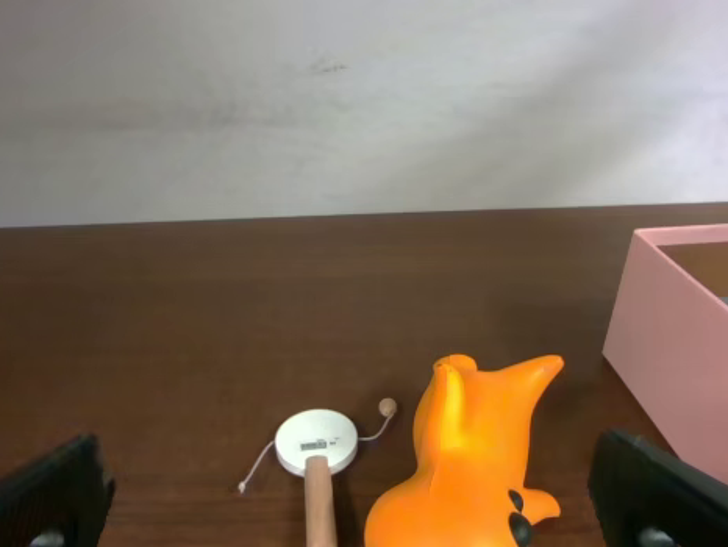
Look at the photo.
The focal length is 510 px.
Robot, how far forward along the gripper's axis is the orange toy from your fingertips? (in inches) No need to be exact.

3in.

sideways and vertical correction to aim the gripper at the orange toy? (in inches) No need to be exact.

2in right / 4in down.

